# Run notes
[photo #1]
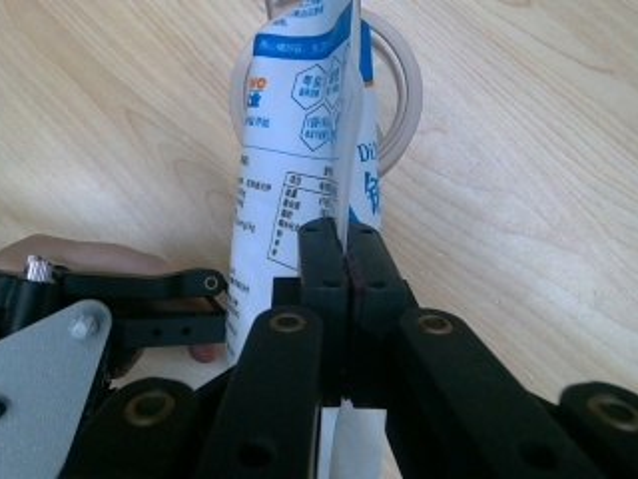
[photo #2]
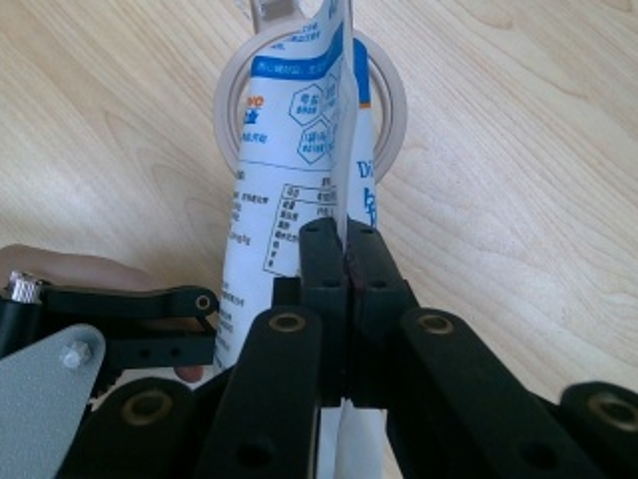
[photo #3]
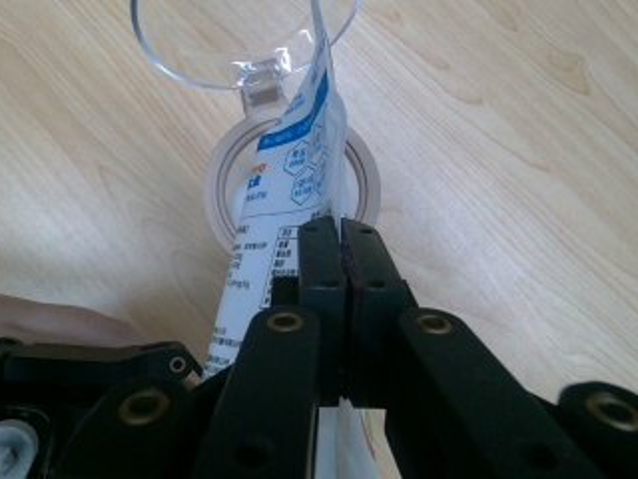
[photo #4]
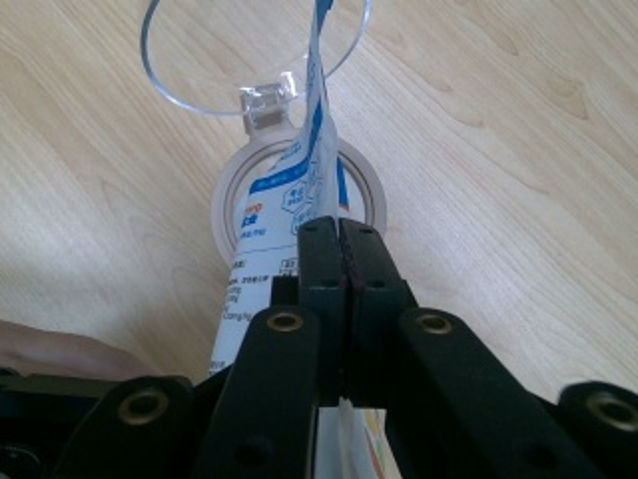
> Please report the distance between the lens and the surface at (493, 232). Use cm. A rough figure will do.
30
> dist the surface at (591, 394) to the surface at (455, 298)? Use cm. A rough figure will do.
23
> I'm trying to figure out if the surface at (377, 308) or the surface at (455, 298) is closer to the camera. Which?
surface at (377, 308)
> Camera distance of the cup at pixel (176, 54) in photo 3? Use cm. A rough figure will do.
29
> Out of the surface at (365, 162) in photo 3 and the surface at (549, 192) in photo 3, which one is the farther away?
surface at (549, 192) in photo 3
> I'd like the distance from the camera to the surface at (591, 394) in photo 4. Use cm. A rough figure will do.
6
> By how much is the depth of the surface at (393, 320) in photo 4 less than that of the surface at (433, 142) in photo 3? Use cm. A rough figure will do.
22
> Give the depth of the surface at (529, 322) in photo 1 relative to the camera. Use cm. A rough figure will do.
26
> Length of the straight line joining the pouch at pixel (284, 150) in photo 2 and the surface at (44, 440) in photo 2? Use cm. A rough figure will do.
10
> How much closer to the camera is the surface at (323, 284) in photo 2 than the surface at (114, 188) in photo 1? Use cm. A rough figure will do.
19
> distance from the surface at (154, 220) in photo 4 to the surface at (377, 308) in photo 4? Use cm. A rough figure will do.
23
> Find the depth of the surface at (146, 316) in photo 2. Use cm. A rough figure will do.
14
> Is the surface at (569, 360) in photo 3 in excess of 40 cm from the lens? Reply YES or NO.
NO.
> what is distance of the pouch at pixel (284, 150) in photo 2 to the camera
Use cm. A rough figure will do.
14
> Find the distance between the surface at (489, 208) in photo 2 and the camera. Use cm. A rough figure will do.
27
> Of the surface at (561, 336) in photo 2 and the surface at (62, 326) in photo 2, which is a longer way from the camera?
surface at (561, 336) in photo 2
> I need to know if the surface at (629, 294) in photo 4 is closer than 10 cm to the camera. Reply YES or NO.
NO.
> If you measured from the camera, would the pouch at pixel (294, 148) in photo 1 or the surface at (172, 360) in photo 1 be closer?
pouch at pixel (294, 148) in photo 1
